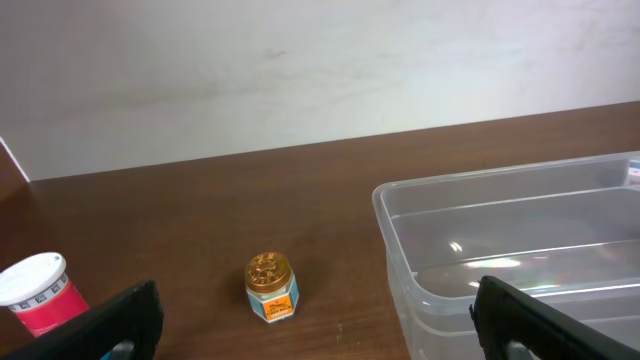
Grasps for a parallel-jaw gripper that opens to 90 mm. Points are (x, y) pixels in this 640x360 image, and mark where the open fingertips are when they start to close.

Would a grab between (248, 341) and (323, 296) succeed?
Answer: No

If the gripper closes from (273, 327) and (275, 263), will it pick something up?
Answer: Yes

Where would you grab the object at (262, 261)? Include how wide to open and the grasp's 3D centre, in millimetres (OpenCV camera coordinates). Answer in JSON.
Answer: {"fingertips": [[238, 304], [306, 281]], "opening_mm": 64, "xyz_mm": [-43, 101, 293]}

